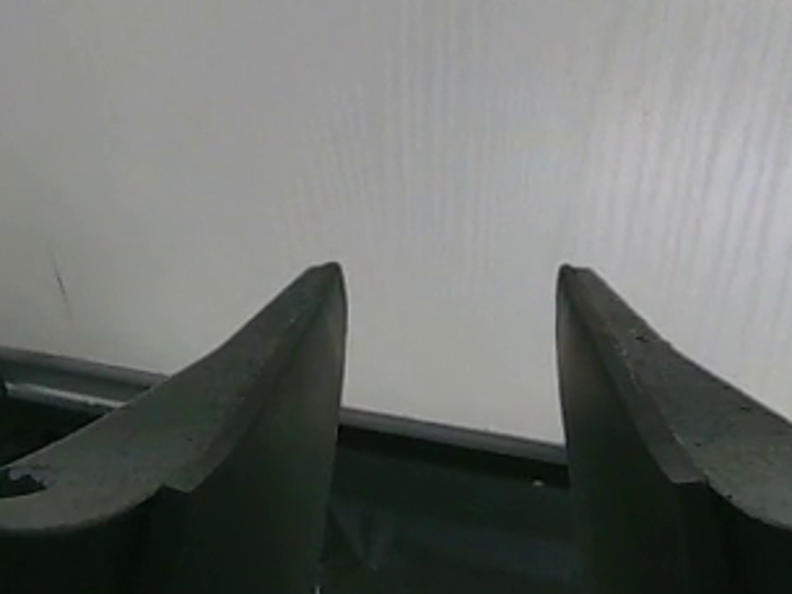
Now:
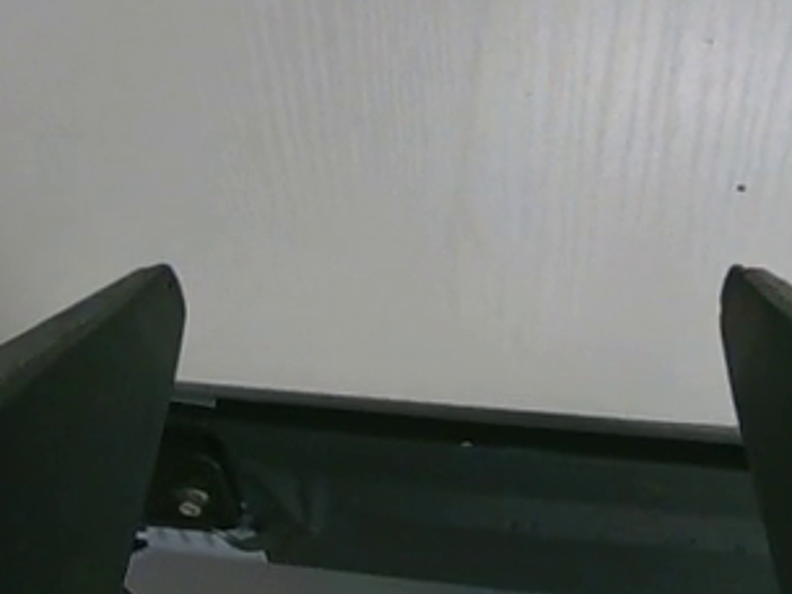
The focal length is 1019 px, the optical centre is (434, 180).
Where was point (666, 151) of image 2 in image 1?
[774, 181]
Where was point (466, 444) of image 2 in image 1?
[538, 483]
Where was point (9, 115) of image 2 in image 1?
[147, 103]
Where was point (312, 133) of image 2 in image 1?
[433, 140]
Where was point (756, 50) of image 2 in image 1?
out of view
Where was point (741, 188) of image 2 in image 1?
out of view
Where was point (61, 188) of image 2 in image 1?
[183, 180]
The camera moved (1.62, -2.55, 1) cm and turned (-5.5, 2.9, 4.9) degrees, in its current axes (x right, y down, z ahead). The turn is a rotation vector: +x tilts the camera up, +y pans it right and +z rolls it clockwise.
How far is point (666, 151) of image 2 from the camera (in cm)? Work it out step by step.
Match in image 1: (774, 181)
Lens distortion: small
With the camera's turn undone = (774, 181) rotated by (5.5, -2.9, -4.9) degrees = (714, 57)
Disparity in y = 57 - 151 = -94 px
Pixels from centre = 57 - 180 = -123 px
Depth = (focal length · move down - pixels from centre · move ahead) / disparity = (1019 · (-2.55) - (-123) · 1) / (-94) = (-2598.45 - (-123)) / (-94) = -2475.45 / (-94) = 26.3 cm
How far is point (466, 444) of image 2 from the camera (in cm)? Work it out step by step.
Match in image 1: (538, 483)
Lens distortion: small
With the camera's turn undone = (538, 483) rotated by (5.5, -2.9, -4.9) degrees = (505, 371)
Disparity in y = 371 - 444 = -73 px
Pixels from centre = 371 - 180 = 191 px
Depth = (focal length · move down - pixels from centre · move ahead) / disparity = (1019 · (-2.55) - 191 · 1) / (-73) = (-2598.45 - 191) / (-73) = -2789.45 / (-73) = 38.2 cm
